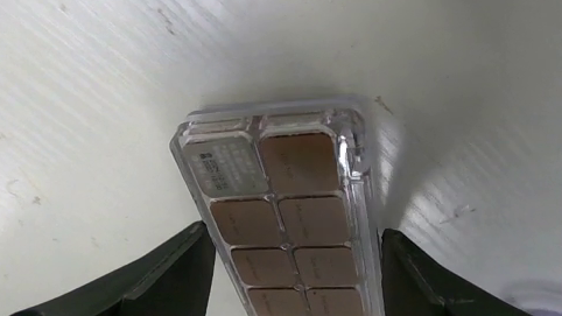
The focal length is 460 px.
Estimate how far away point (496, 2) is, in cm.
10.4
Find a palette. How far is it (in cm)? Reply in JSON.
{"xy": [275, 174], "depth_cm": 12.4}
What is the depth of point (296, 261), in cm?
14.4
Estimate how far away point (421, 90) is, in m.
0.12
